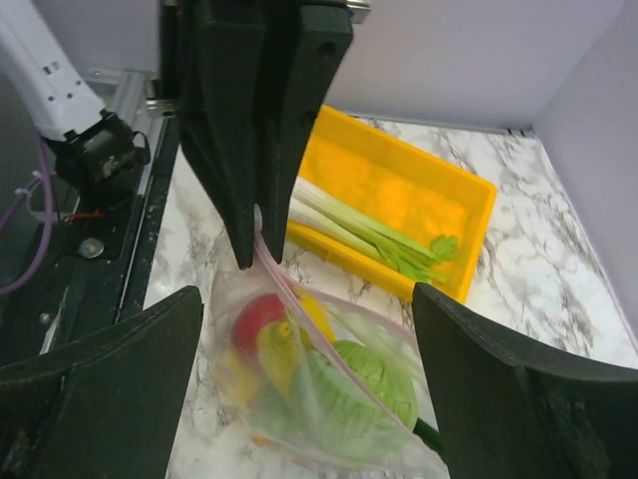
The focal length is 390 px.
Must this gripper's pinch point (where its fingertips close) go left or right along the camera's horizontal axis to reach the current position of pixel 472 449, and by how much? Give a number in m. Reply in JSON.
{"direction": "right", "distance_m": 0.042}

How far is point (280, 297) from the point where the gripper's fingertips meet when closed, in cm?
6.1

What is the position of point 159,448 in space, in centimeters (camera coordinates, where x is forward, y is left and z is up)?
(11.0, 4.6, -5.8)

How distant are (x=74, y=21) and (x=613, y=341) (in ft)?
3.244

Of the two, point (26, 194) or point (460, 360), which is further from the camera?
point (26, 194)

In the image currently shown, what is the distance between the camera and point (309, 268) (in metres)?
0.560

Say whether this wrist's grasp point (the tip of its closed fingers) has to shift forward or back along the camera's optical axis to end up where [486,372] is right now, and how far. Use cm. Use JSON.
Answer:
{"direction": "back", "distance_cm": 6.6}

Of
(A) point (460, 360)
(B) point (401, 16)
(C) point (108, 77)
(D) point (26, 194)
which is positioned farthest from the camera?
(C) point (108, 77)

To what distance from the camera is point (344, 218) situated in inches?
20.55

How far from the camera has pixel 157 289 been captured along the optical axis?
0.507 meters

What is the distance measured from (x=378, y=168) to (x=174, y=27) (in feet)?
1.813

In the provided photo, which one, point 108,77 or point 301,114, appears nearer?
point 301,114

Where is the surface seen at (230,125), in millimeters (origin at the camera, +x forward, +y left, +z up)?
(158, 37, 47)

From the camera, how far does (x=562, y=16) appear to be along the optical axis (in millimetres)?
657

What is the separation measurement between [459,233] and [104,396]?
61.9cm

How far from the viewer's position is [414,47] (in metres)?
0.691

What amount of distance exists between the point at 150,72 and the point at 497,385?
0.810 metres

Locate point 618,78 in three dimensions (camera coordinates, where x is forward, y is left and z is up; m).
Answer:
(0.650, -0.500, 0.274)

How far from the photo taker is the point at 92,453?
7.8 centimetres

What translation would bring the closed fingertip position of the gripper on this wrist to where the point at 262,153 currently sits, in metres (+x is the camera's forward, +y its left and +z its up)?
(0.034, 0.021, 0.061)

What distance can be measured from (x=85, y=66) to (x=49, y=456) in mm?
822

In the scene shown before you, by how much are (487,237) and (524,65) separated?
0.352 m

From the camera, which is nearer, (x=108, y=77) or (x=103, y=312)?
(x=103, y=312)

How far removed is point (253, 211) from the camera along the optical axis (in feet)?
0.622

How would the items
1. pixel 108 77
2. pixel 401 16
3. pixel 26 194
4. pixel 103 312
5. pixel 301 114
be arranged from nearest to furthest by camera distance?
pixel 301 114
pixel 103 312
pixel 26 194
pixel 401 16
pixel 108 77

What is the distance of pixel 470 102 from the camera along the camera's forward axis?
797mm

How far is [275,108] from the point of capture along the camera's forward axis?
0.164m
